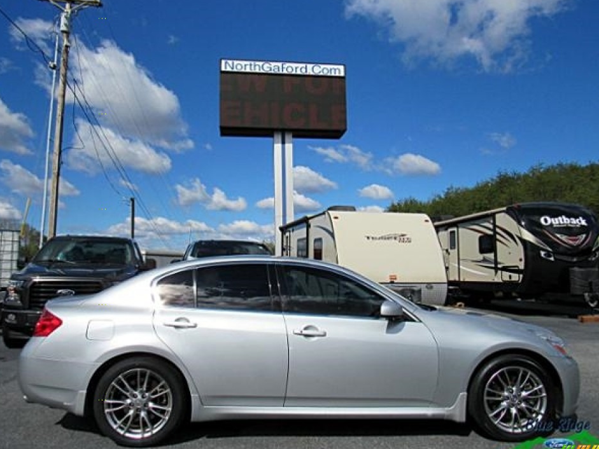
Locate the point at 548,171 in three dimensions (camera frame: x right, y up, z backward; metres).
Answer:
(16.09, 3.44, -34.83)

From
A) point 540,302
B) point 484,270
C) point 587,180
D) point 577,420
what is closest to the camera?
point 577,420

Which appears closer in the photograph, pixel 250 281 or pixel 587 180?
pixel 250 281

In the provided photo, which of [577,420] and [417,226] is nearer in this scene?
[577,420]

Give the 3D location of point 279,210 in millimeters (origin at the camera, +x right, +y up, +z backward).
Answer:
(-944, 663, -24848)

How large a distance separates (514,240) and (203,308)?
38.8 ft

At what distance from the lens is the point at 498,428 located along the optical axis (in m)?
4.51

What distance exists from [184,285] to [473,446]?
2771 mm

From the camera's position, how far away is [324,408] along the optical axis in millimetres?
4407

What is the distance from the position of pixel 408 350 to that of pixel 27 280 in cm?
614

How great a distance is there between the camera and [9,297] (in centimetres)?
820

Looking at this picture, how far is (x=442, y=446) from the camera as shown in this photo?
4.38 meters

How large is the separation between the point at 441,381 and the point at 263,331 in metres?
1.54

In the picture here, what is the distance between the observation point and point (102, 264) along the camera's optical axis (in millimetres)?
9307

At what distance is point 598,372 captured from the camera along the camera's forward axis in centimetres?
738

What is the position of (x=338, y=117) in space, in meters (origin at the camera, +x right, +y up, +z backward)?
(1.82, 4.92, -24.81)

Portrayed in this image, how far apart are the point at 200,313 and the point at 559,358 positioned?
3.11 meters

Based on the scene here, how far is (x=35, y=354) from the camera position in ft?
14.6

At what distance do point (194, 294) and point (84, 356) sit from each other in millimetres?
1000

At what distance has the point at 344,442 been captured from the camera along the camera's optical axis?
4447mm

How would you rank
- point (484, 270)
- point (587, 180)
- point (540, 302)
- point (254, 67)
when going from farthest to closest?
point (587, 180) → point (254, 67) → point (540, 302) → point (484, 270)

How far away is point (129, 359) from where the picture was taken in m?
4.37
